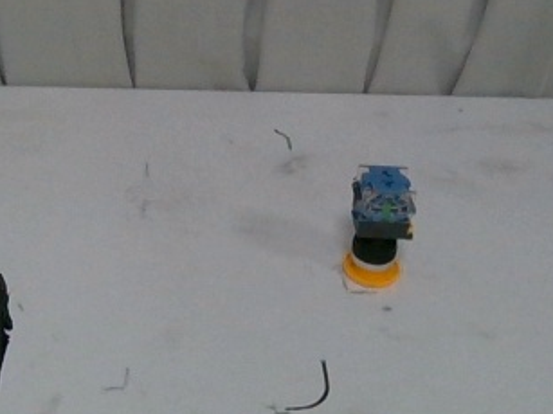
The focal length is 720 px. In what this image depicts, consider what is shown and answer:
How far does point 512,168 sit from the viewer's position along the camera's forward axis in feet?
2.030

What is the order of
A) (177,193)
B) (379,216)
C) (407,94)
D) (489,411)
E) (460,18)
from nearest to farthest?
(489,411)
(379,216)
(177,193)
(460,18)
(407,94)

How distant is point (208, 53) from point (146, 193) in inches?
6.86

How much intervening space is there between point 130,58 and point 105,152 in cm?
11.9

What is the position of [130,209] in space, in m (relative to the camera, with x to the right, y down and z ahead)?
(-0.109, 0.002, 0.531)

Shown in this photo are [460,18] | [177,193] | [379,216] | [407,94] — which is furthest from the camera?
[407,94]

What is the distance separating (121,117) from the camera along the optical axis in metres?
0.635

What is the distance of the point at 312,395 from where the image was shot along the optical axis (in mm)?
410

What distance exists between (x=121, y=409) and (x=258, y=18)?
1.252 feet

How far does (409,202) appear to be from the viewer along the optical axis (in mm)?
448

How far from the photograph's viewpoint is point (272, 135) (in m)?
0.629

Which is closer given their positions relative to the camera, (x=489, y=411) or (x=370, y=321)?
(x=489, y=411)

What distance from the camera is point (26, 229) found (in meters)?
0.503

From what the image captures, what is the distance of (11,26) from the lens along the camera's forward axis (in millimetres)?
615

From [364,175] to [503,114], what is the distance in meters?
0.294

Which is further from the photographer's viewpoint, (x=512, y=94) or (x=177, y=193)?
(x=512, y=94)

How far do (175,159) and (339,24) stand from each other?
0.195m

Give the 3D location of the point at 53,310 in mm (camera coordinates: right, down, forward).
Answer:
(-138, 64, 443)

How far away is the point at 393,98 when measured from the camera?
703 millimetres

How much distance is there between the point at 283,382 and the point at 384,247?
0.112 meters

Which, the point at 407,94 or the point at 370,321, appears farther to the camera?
the point at 407,94

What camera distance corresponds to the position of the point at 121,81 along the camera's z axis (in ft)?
2.200

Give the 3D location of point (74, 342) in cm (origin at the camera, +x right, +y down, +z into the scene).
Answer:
(-11.9, 7.9, 42.3)
